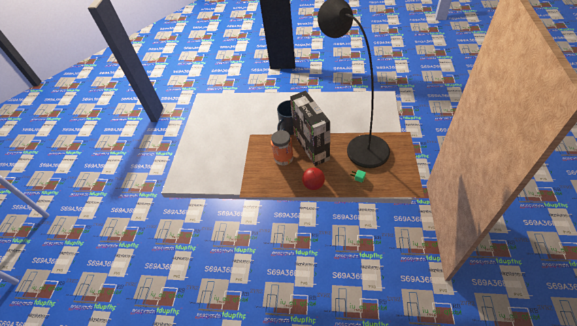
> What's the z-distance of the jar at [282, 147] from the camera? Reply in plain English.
The jar at [282, 147] lies at roughly 113.8 cm from the camera.
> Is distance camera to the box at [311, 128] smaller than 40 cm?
No.
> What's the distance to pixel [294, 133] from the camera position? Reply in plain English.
In this image, the depth of pixel [294, 133] is roughly 127.7 cm.
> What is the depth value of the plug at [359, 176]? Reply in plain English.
The range from the camera to the plug at [359, 176] is 113.0 cm.
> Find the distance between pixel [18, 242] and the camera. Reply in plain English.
Pixel [18, 242] lies at roughly 189.8 cm from the camera.
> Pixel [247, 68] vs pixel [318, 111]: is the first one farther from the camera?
Yes.
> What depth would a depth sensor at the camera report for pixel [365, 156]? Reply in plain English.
The range from the camera to pixel [365, 156] is 118.6 cm.
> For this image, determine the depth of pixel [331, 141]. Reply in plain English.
In camera coordinates, pixel [331, 141] has a depth of 126.4 cm.
